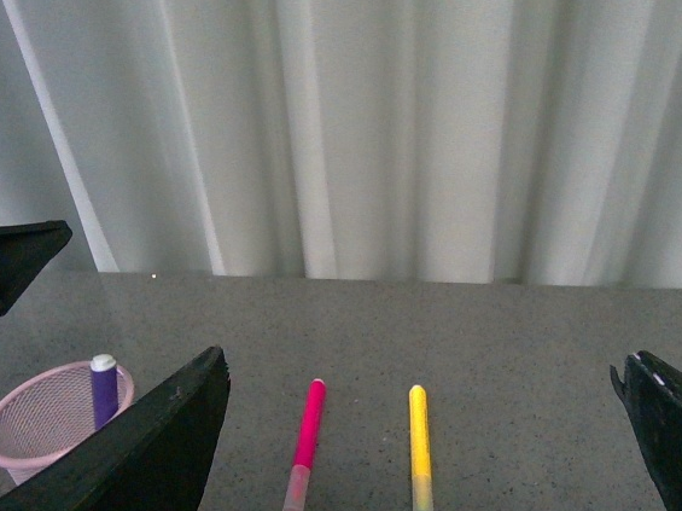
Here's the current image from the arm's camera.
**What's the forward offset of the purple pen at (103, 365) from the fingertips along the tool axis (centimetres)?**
About 17.8 centimetres, forward only.

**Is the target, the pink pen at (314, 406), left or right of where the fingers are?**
Going by the photo, left.

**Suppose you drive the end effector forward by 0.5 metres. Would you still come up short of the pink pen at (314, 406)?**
no

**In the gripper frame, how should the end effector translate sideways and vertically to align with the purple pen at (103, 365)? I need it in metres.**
Go 0.204 metres left and 0.168 metres down.

